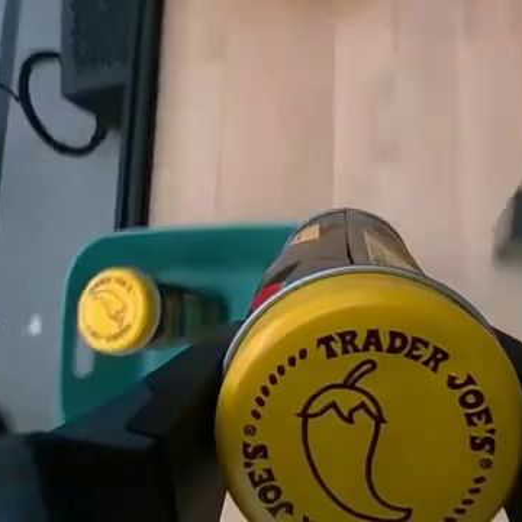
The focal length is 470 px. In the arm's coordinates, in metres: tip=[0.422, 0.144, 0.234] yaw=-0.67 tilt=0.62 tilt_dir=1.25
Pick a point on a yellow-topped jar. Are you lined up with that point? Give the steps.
Yellow-topped jar: at (370, 413)
Going straight down, the gripper lands at: (355, 346)
Offset right in the image ≈ 0.009 m
Offset up in the image ≈ -0.012 m
Image right, in the arm's axes = (cos(yaw), sin(yaw)) = (cos(-0.67), sin(-0.67)) = (0.784, -0.621)
Image up, in the arm's axes = (-sin(yaw), cos(yaw)) = (0.621, 0.784)
Move = offset right * image right + offset up * image up = 0.009 * (0.784, -0.621) + (-0.012) * (0.621, 0.784) = (0.000, -0.015) m
New position = tip + move = (0.422, 0.144) + (0.000, -0.015) = (0.422, 0.129) m
Distance to move = sqrt(0.000^2 + (-0.015)^2) = 0.015 m
Lined up (within 0.02 m)? 0.015 < 0.02, so yes
